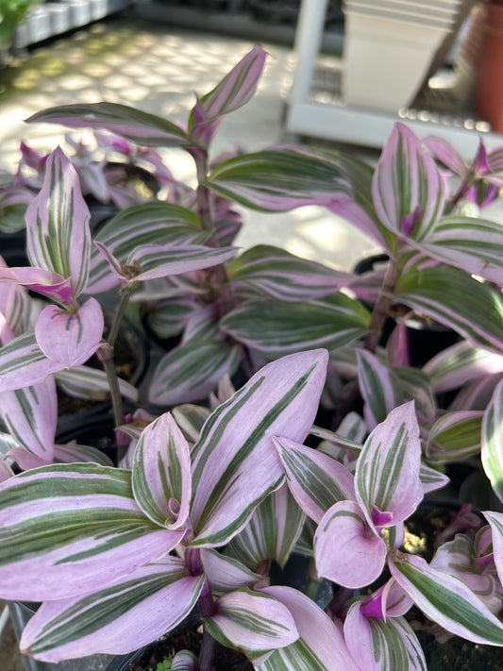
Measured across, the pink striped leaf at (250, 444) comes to 0.032 m.
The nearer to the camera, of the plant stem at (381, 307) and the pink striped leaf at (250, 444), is the pink striped leaf.
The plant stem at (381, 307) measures 0.006 m across.
